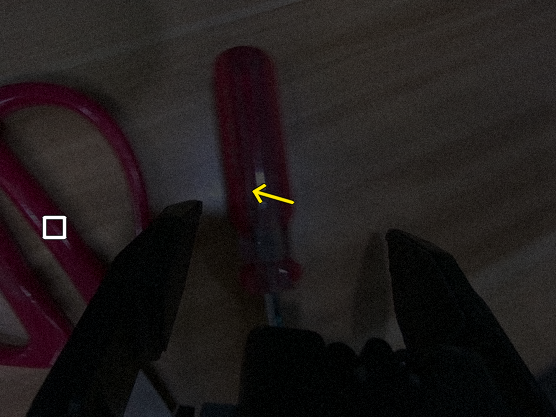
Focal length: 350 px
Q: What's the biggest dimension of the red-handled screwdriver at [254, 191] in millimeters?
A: 88
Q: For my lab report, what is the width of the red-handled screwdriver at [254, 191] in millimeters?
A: 23
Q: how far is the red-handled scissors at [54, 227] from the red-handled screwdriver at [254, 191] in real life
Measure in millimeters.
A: 72
